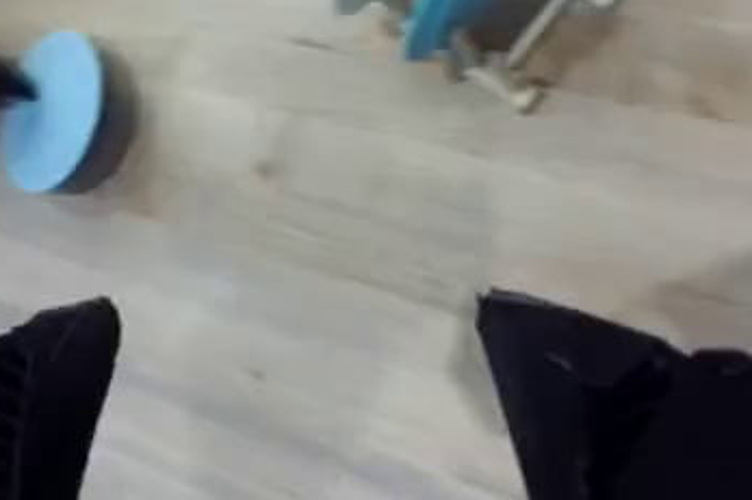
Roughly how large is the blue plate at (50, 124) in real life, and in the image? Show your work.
Physical span ≈ 11.2 cm
Edge pixels: (34, 190), (73, 33)
Apparent span = √((73 - 34)² + (190 - 33)²) = 162 px
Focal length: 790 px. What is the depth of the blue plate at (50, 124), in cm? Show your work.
Depth = focal length · physical span / apparent span = 790 · 11.2 / 162 = 54.6 cm
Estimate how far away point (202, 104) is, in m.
0.525
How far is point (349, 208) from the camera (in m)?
0.482
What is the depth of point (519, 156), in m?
0.445
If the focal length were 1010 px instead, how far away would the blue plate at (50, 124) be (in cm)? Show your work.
Depth = focal length · physical span / apparent span = 1010 · 11.2 / 162 = 69.8 cm
